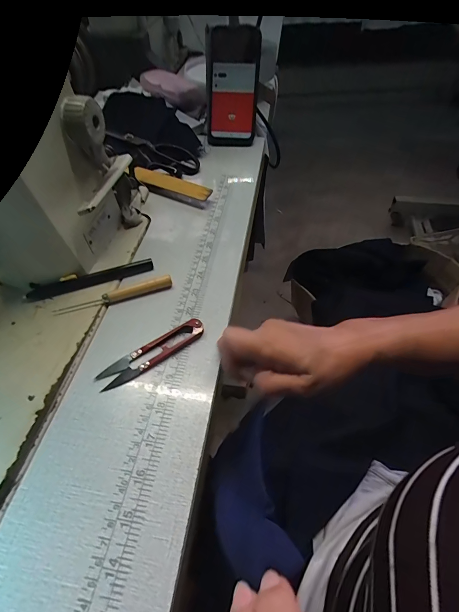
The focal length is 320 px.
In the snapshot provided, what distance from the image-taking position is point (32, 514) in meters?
0.219

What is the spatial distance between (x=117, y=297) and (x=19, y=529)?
0.649 feet

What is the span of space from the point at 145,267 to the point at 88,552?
9.96 inches

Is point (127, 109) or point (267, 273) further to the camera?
point (267, 273)

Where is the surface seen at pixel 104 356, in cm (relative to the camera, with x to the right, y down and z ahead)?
(-11.4, 4.6, 29.4)

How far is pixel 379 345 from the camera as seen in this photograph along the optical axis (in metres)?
0.268

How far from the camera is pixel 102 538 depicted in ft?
0.687

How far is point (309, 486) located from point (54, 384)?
0.392 metres

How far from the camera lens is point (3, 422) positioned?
25.9cm

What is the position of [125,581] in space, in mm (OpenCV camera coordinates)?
(-63, 166, 195)

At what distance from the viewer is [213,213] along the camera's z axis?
1.407 ft

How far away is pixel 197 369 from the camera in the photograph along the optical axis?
28.5 cm

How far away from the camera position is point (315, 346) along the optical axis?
25.8 centimetres

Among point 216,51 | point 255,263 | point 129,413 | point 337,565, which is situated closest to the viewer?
point 129,413

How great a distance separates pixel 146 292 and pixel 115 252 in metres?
0.088

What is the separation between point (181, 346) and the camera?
11.71 inches

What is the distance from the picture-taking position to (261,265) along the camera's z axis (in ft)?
4.348

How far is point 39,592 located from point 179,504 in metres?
0.092

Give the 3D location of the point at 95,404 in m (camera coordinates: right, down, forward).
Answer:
(-0.110, 0.081, 0.266)

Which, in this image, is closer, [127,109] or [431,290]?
[127,109]

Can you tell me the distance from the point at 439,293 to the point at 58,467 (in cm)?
103.6

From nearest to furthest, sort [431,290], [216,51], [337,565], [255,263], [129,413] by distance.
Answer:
1. [129,413]
2. [337,565]
3. [216,51]
4. [431,290]
5. [255,263]

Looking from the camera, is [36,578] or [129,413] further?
[129,413]
